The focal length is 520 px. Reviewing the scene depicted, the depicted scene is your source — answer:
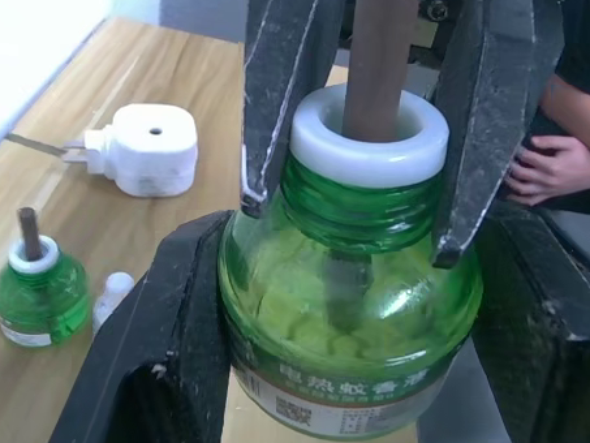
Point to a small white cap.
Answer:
(115, 291)

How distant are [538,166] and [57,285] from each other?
70.2 cm

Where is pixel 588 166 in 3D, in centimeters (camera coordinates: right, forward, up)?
(43.5, 74.8, 8.2)

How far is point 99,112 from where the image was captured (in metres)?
0.379

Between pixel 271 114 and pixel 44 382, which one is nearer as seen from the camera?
pixel 271 114

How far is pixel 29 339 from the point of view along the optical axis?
0.248 meters

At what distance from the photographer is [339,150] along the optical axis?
66mm

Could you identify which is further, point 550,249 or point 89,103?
point 89,103

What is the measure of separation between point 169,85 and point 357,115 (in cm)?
38.7

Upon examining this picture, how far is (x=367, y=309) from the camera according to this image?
0.072 m

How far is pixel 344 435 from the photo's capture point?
0.267ft

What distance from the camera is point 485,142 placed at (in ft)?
0.230

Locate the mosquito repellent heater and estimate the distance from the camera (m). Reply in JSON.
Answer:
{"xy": [151, 146], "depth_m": 0.309}

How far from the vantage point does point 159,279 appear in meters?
0.070

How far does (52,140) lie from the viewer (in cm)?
35.1

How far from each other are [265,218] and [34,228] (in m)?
0.186

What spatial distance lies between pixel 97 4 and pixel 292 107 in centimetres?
45.9

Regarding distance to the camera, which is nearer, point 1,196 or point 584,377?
point 584,377

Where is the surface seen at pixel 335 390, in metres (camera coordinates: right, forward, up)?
(0.006, 0.076, -0.024)
